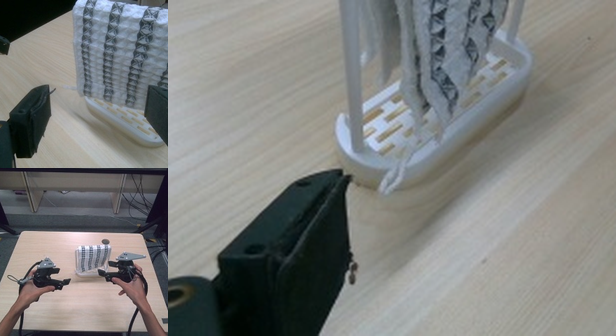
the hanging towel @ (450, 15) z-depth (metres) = 0.190
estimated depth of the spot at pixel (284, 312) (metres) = 0.071
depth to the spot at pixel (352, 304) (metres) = 0.236
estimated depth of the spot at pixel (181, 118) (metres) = 0.312
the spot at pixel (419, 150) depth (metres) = 0.265
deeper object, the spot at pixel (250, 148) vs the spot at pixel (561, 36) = spot at pixel (561, 36)
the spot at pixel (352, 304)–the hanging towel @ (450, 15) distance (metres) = 0.155
